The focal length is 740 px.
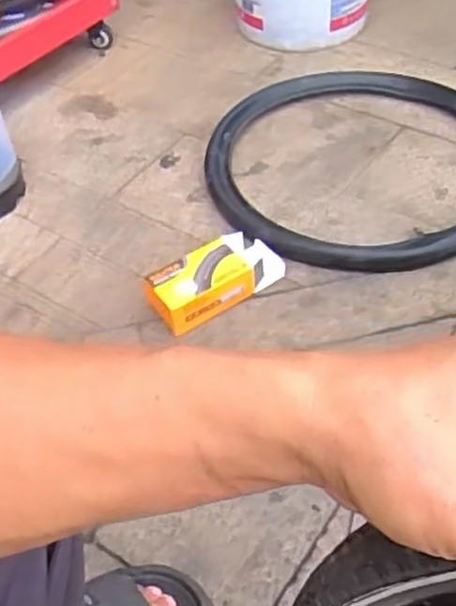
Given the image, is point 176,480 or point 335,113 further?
point 335,113

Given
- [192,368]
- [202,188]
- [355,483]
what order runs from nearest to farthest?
[355,483] < [192,368] < [202,188]

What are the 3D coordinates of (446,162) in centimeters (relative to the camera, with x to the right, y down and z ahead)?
(32.7, -21.0, 110.1)

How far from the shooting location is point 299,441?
23.0 centimetres

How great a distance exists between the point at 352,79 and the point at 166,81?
323 mm

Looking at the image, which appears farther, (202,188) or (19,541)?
(202,188)

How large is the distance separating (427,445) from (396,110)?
1.089m

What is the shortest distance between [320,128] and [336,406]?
1.028 metres

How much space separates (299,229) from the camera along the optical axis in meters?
1.053

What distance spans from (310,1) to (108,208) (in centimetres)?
53.9

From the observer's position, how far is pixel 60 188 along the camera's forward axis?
1.112 meters

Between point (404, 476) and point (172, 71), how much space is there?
1.211 metres

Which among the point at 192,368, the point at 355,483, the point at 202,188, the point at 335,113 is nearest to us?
the point at 355,483

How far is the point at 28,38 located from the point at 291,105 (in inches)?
18.28

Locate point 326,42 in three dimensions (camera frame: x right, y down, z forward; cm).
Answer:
(18.0, -47.5, 134.8)

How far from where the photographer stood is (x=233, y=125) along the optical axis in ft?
3.809

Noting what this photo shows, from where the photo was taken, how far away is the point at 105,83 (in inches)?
50.88

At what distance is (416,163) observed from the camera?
1.107 metres

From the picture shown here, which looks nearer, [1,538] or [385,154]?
[1,538]

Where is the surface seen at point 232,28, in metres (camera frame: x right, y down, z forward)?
(0.009, -0.519, 1.402)

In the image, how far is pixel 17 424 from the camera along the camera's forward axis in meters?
0.244

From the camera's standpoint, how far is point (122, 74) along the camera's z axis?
1296 millimetres

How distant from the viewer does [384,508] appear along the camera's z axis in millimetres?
217
